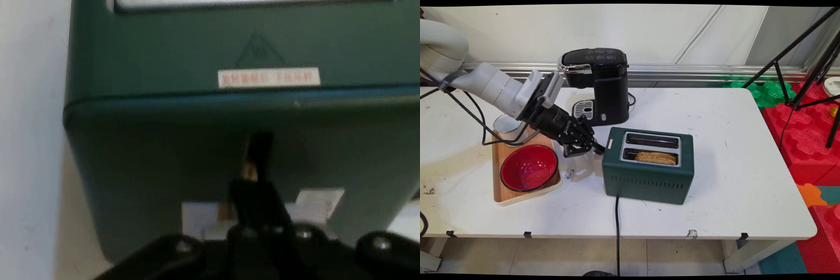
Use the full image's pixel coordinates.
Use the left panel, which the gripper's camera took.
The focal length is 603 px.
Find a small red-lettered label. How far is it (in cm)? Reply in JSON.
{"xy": [269, 79], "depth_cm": 18.3}
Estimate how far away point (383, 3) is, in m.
0.195
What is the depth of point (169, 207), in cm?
23.6
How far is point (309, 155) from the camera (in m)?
0.200
